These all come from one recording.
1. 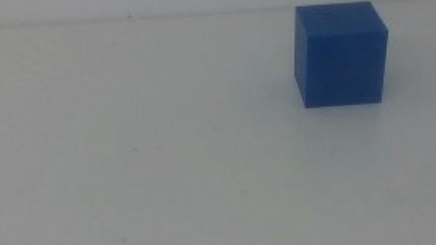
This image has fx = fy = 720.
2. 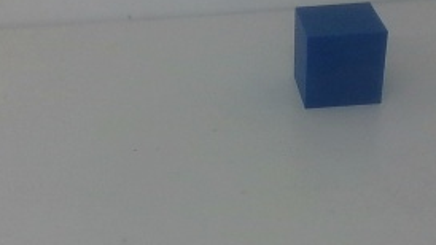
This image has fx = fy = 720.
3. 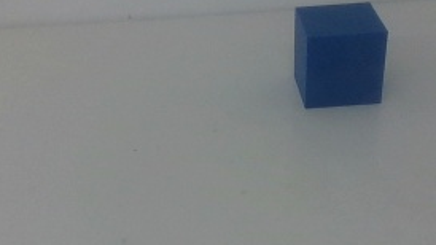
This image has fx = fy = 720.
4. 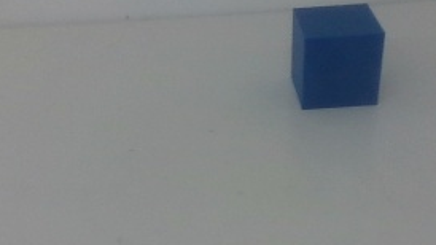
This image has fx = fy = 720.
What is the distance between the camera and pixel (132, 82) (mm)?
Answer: 526mm
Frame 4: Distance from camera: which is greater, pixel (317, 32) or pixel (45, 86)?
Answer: pixel (45, 86)
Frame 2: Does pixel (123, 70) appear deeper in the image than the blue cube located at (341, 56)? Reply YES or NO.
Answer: YES
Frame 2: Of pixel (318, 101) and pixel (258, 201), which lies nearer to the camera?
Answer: pixel (258, 201)
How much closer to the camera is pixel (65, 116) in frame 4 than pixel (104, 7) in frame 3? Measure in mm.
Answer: 130mm
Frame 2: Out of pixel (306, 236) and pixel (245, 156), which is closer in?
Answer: pixel (306, 236)
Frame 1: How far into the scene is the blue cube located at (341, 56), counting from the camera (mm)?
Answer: 449mm
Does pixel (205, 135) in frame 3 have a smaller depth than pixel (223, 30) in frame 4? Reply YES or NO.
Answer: YES
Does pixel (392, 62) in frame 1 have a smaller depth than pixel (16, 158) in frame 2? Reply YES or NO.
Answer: NO
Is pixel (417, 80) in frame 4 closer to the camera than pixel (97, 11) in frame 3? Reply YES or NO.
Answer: YES
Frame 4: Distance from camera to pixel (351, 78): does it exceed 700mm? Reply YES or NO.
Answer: NO
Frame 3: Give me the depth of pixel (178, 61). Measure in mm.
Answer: 550mm
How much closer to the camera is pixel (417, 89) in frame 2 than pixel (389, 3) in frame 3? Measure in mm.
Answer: 134mm
